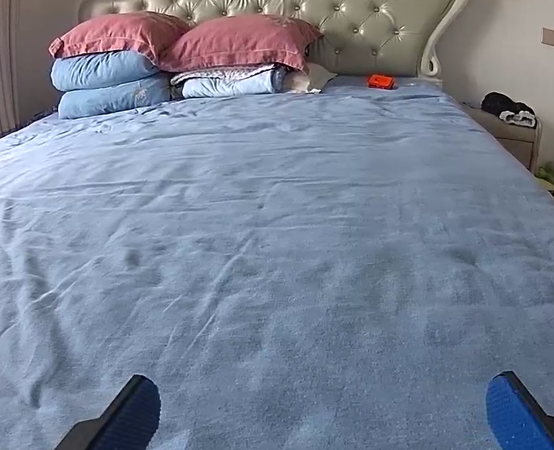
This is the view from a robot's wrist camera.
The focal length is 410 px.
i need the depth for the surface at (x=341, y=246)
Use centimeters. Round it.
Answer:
41 centimetres
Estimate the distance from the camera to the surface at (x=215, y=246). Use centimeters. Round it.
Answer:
43 centimetres
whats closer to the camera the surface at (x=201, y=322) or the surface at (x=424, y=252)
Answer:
the surface at (x=201, y=322)
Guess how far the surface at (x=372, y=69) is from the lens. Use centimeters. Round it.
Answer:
181 centimetres
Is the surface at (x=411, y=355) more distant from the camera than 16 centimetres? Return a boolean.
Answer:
true
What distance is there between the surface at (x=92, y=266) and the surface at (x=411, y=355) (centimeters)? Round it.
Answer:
33 centimetres
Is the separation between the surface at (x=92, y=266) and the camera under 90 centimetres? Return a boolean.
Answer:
true
